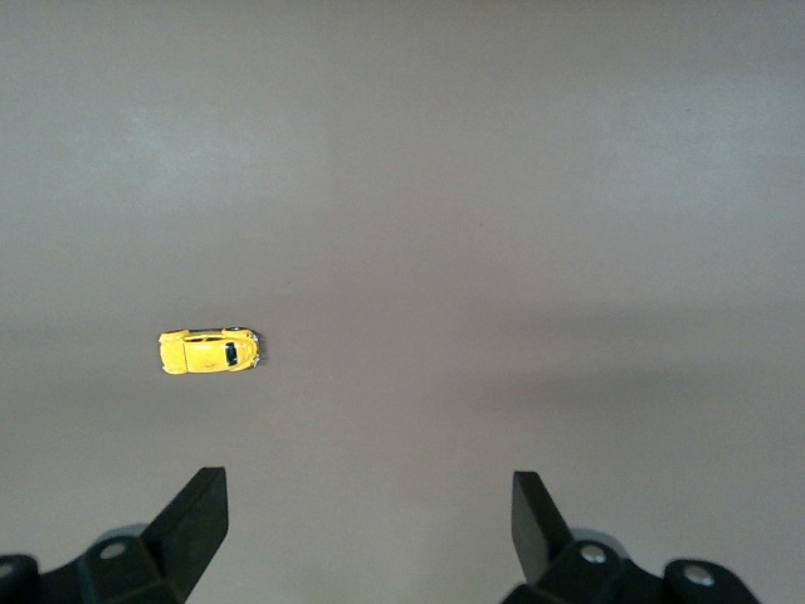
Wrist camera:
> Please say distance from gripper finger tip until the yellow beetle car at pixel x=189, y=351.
410 millimetres.
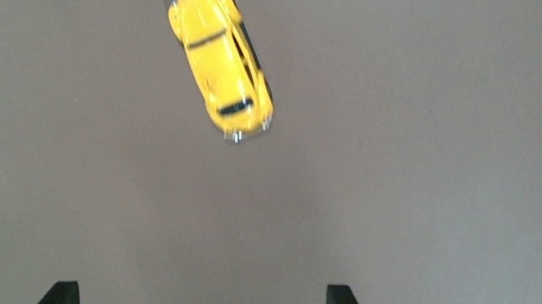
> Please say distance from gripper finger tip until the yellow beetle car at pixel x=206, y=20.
186 millimetres.
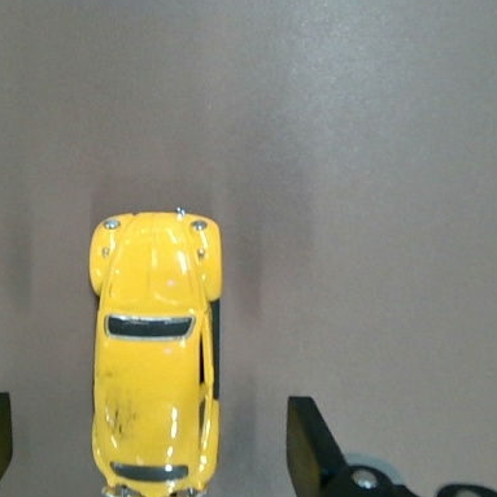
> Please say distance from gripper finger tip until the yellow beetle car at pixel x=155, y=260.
49 millimetres.
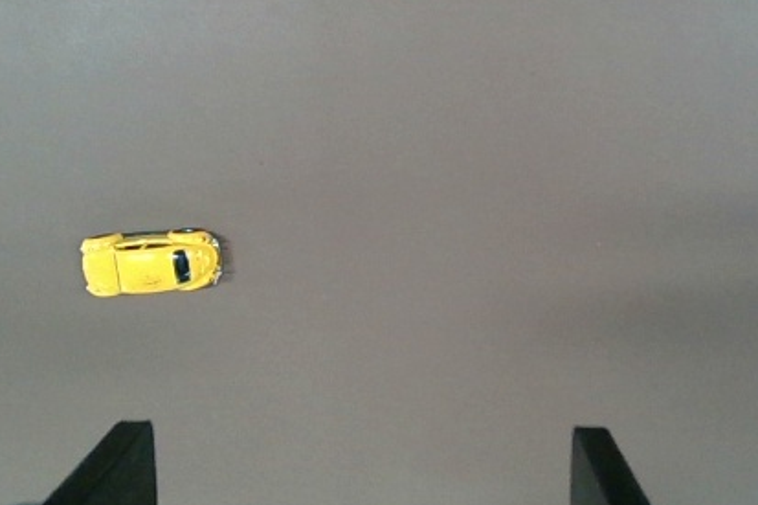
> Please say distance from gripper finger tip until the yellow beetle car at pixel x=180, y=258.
399 millimetres.
